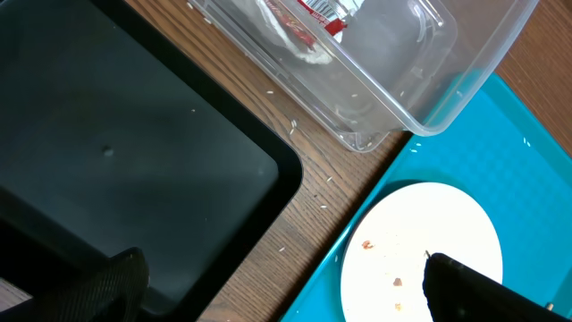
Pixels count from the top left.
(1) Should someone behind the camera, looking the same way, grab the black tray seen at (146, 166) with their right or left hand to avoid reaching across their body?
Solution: left
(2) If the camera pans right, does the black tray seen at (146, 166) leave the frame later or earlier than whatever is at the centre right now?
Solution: earlier
